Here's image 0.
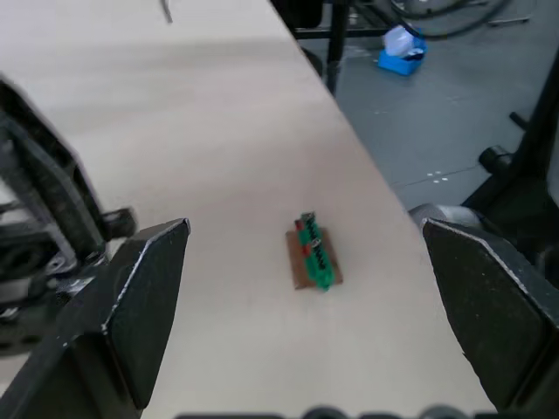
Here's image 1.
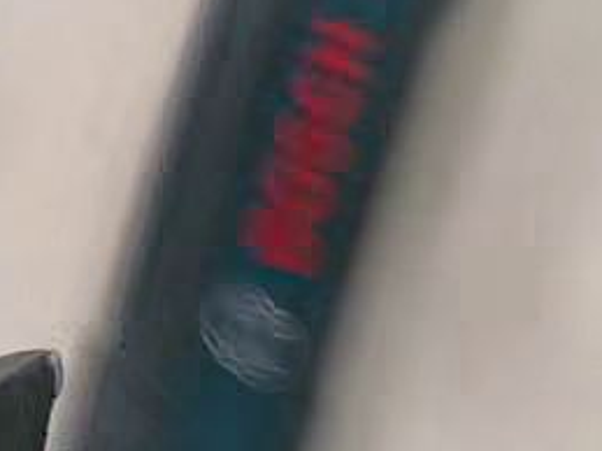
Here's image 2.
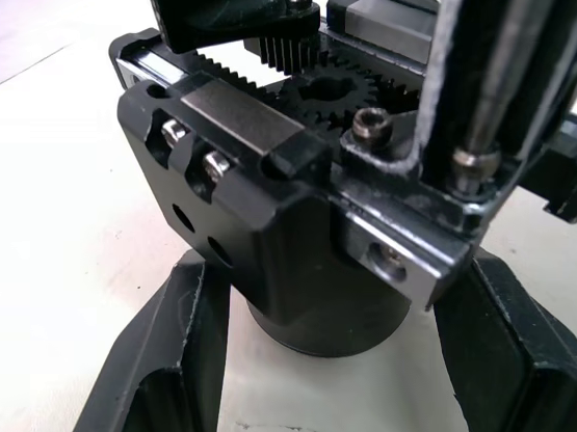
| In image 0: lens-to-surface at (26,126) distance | 10.4 centimetres. |
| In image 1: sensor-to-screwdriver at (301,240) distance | 13.7 centimetres. |
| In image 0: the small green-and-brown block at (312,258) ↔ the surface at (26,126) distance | 13.8 centimetres. |
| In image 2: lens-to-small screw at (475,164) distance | 5.5 centimetres. |
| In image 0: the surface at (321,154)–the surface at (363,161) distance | 3.2 centimetres. |
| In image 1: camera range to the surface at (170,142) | 14.0 centimetres. |
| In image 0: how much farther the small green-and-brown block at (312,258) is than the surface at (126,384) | 12.6 centimetres. |
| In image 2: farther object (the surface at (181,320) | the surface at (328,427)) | The surface at (328,427). |
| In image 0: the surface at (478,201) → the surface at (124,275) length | 64.8 centimetres. |
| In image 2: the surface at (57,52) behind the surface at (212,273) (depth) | 19.1 centimetres. |
